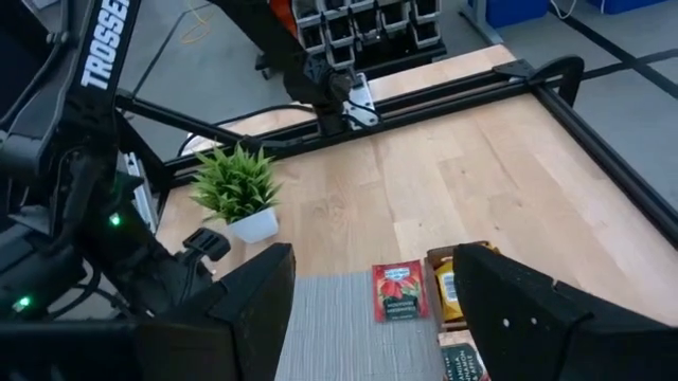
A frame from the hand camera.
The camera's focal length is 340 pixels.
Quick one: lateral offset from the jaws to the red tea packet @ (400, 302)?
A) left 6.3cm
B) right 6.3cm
B
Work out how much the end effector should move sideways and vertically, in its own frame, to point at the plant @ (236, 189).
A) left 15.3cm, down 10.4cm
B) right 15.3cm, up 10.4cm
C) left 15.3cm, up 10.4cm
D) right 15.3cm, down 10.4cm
A
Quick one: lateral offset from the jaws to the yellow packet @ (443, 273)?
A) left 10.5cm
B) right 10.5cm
B
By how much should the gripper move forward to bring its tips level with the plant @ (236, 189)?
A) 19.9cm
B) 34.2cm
B
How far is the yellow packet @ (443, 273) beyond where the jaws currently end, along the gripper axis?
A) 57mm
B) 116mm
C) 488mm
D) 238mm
D
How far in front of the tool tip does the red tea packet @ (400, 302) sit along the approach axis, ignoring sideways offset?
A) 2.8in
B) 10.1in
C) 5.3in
B
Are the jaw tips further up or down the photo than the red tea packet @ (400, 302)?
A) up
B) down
A
